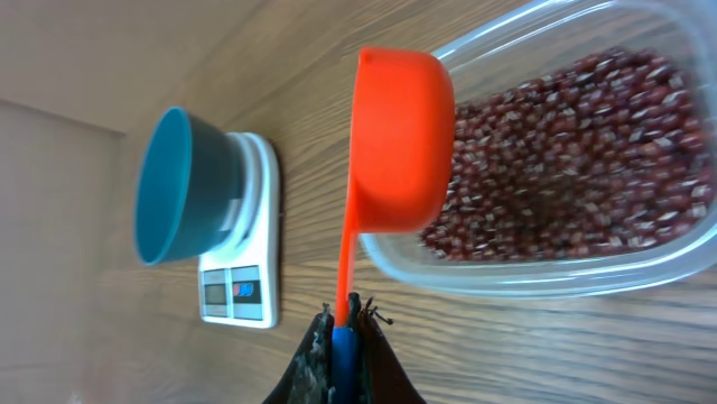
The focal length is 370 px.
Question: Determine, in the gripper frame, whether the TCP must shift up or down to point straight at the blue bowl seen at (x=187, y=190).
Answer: down

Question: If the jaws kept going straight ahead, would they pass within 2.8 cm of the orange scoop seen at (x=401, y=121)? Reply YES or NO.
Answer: NO

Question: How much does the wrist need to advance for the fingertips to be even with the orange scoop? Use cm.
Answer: 2.8

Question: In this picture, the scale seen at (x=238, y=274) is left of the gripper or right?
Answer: left

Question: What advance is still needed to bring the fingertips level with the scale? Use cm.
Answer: 25.6

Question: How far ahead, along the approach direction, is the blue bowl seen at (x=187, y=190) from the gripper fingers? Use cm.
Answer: 22.1

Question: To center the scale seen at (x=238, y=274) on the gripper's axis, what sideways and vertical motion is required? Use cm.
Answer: left: 13.1, down: 16.8

